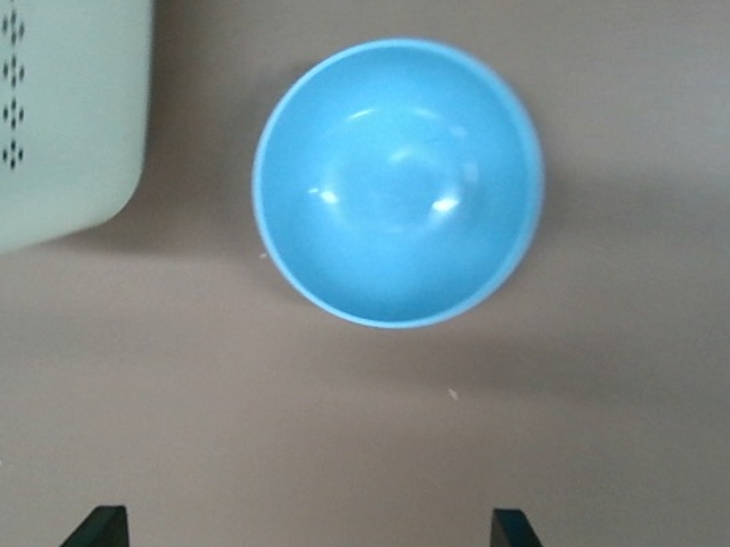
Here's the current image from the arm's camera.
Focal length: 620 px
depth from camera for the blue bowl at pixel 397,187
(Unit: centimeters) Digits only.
32.8

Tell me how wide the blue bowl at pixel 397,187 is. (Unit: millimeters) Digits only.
138

